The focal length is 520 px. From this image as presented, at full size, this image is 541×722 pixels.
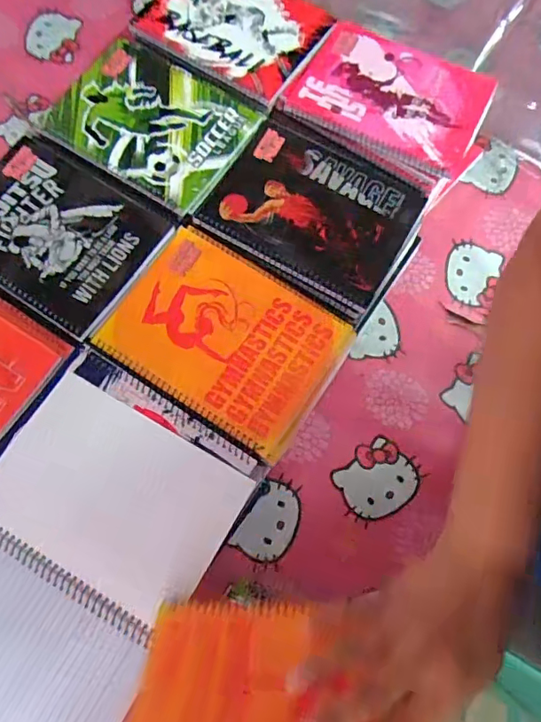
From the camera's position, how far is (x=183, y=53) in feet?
1.913

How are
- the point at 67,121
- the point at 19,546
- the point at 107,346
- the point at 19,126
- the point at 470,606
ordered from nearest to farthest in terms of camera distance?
the point at 470,606, the point at 19,546, the point at 107,346, the point at 67,121, the point at 19,126

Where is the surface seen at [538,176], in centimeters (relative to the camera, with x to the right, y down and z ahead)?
(33.9, -23.4, 65.4)

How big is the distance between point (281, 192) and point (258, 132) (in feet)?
0.245

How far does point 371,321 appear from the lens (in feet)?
1.939

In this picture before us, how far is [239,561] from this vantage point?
1.689ft

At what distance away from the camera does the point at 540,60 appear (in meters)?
0.715

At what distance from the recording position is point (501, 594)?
13.24 inches

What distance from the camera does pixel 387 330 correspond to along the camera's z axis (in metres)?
0.587

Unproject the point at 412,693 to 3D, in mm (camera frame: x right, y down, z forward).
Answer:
(88, 206, 321)

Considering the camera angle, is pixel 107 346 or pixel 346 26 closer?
pixel 107 346

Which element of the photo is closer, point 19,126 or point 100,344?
point 100,344

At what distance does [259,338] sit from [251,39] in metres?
0.357

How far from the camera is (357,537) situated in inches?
20.53

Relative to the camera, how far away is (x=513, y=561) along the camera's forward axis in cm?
34.1

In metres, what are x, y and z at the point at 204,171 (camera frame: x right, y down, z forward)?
(-0.069, -0.197, 0.538)

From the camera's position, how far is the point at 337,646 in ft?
1.136

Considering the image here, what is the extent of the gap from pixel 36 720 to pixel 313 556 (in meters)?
0.265

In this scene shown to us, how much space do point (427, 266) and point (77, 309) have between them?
392 millimetres

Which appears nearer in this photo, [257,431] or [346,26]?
[257,431]

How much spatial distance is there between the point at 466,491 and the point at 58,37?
2.400 feet

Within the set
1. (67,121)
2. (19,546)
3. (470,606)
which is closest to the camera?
(470,606)

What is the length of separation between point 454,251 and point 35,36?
0.605 meters
